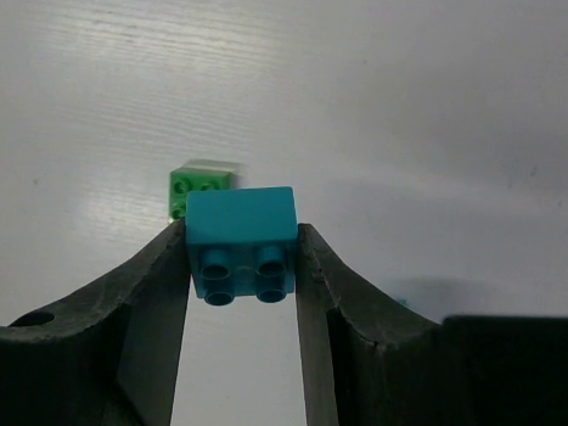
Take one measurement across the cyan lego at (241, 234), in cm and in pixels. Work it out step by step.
Real span ≈ 3.3 cm
Edge pixels: (239, 190), (244, 295)
Apparent span = sqrt((244 - 239)^2 + (295 - 190)^2) = 105 px
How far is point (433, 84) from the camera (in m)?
0.258
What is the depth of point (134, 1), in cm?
27.8
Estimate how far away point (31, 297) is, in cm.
32.2
